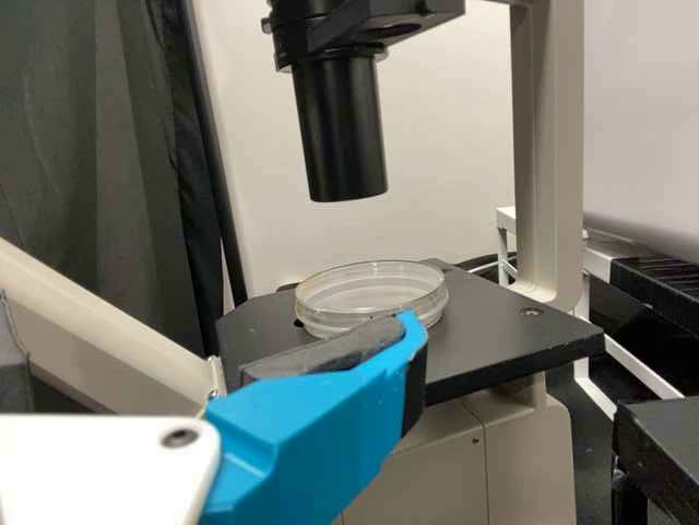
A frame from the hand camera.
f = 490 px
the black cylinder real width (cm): 4.2
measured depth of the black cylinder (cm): 24.0
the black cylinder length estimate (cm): 6.9
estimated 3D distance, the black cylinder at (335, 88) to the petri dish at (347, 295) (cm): 11.8
